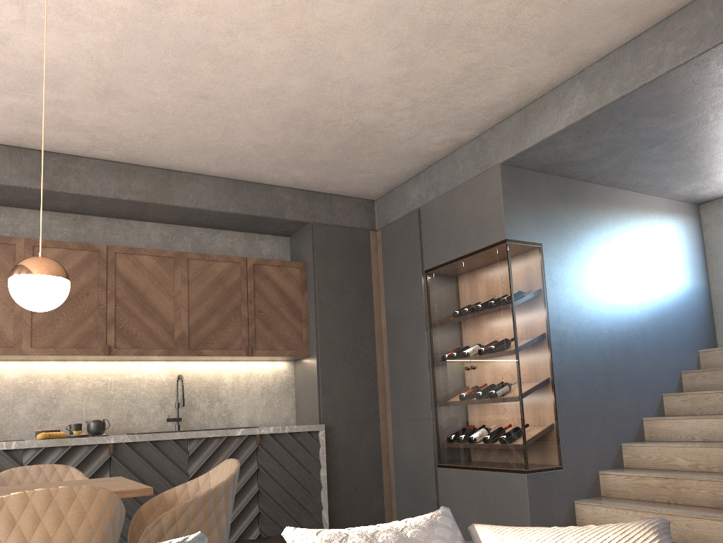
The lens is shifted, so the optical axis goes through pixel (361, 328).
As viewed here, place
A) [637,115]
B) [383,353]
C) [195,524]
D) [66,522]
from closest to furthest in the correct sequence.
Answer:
[66,522] → [195,524] → [637,115] → [383,353]

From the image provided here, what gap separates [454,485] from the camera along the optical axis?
4.85 m

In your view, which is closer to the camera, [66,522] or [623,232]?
[66,522]

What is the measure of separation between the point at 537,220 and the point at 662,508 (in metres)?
2.13

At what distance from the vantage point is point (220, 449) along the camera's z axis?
4842 millimetres

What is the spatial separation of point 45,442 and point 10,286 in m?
2.00

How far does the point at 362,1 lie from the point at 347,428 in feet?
11.3

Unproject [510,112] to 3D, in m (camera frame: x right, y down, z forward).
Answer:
(1.05, -1.52, 4.37)

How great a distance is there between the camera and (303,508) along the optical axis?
5085mm

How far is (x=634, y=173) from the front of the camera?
15.8 feet

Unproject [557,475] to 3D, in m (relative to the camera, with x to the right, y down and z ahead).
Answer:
(1.36, 1.02, 4.33)

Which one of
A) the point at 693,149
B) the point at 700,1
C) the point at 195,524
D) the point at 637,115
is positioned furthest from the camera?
the point at 693,149

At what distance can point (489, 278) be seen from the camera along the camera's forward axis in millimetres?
4581

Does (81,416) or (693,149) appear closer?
(693,149)

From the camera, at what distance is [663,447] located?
4.41 metres

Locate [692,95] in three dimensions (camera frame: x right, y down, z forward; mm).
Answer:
(1929, -1361, 3637)

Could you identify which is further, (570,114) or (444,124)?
(444,124)

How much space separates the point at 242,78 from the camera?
3.77 metres

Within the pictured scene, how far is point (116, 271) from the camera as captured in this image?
15.9 ft

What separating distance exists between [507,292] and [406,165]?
1510mm

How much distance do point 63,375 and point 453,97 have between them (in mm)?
3579

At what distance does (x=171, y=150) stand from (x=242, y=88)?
1.08 meters

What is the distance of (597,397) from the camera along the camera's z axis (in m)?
4.65
